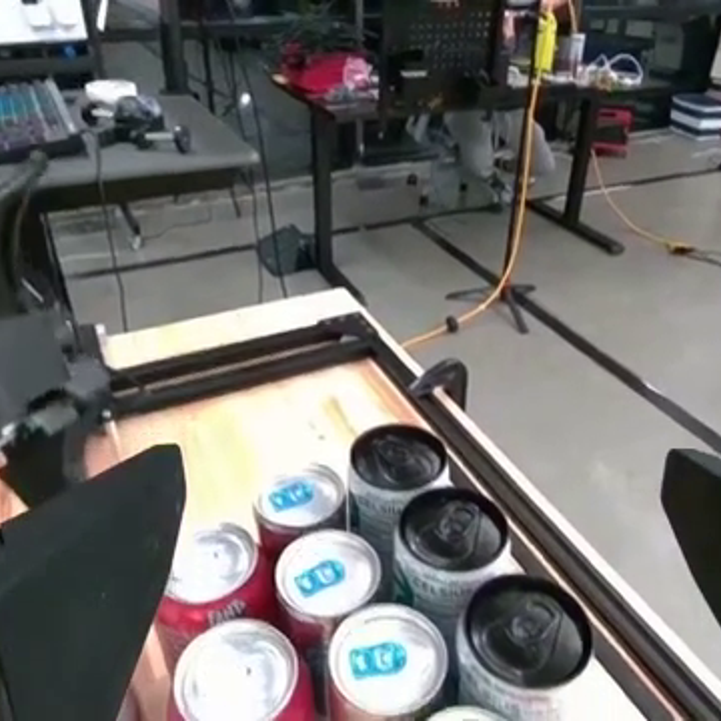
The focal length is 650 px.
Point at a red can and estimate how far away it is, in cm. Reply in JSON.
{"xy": [239, 681], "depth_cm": 28.2}
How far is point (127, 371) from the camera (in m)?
0.745
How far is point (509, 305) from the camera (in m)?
2.744
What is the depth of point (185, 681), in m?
0.283
